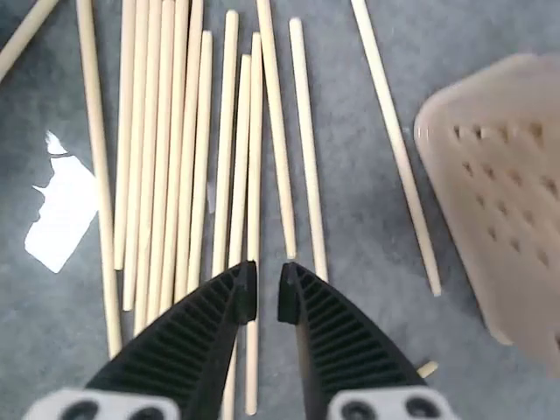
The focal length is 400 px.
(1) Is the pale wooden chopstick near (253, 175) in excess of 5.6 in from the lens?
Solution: Yes.
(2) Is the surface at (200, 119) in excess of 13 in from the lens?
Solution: No.
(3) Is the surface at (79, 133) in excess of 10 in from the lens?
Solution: No.
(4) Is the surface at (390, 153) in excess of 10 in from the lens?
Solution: No.
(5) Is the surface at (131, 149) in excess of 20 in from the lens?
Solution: No.
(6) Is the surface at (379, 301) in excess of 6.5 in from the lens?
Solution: Yes.
